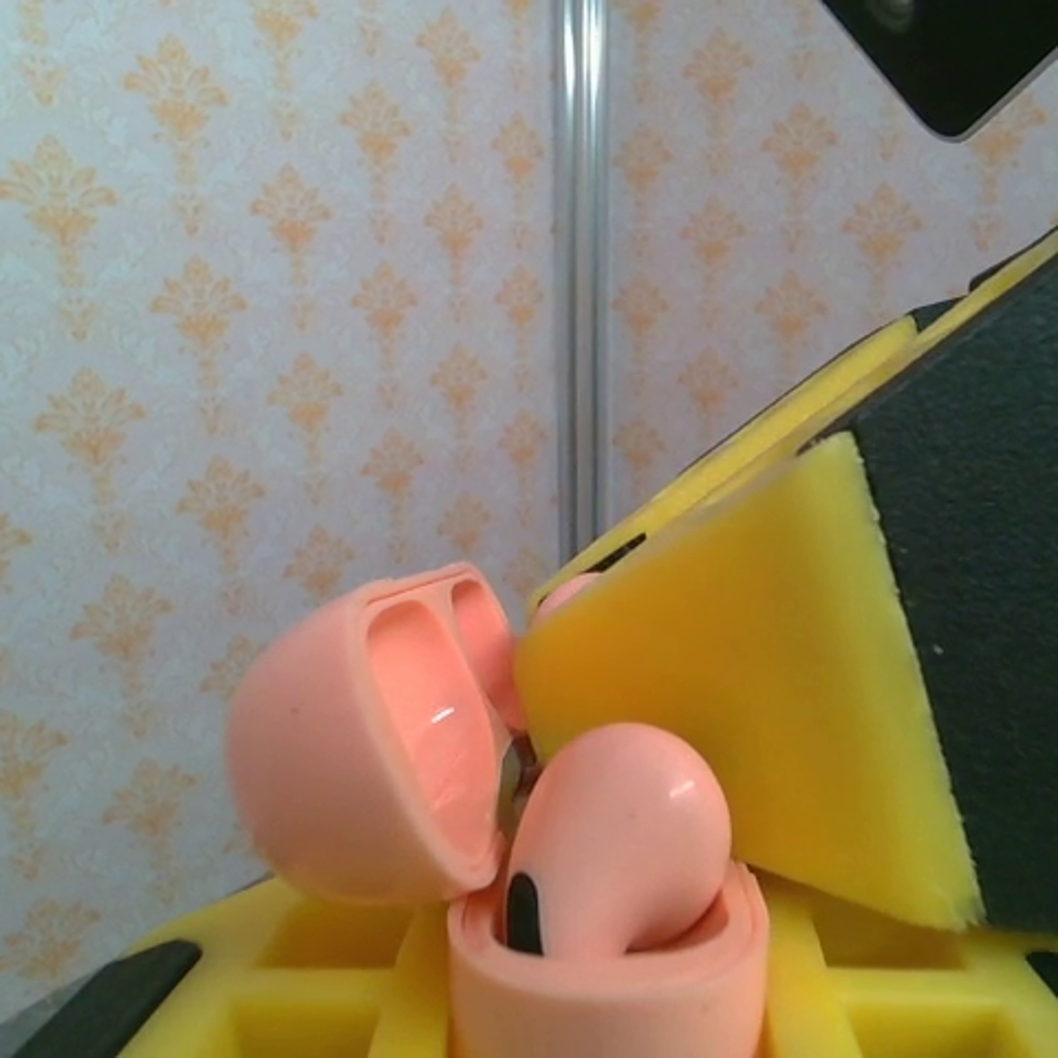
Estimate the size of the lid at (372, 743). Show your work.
Actual size ≈ 2.2 cm
Opposite edges: (372, 585), (372, 902)
Apparent size = 902 - 585 = 317 px
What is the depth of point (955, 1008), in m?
0.056
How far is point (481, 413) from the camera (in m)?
0.738
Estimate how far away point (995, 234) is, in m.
0.578
